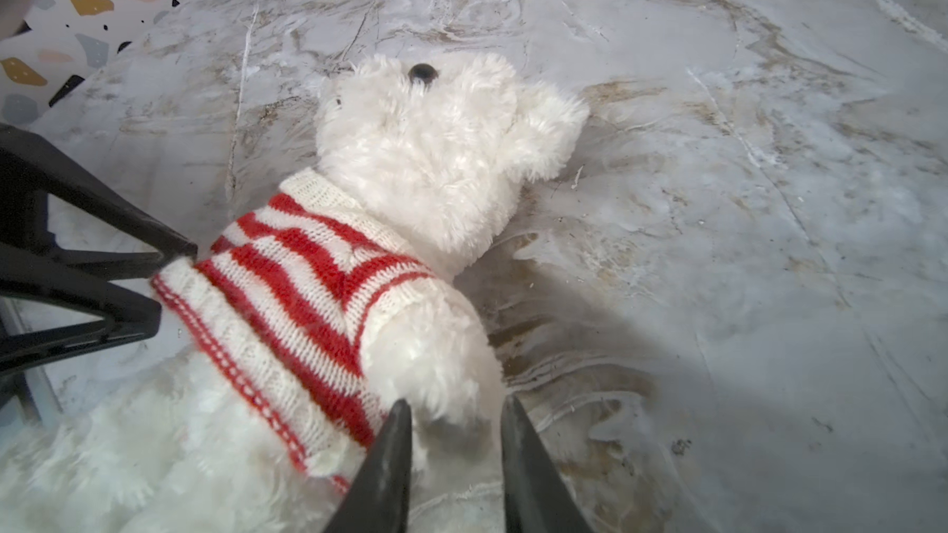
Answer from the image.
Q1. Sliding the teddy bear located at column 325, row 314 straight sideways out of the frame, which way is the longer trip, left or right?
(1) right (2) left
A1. 1

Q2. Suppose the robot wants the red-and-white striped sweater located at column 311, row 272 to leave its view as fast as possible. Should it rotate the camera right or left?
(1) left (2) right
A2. 2

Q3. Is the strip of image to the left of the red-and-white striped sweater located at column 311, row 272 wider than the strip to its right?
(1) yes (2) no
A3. 2

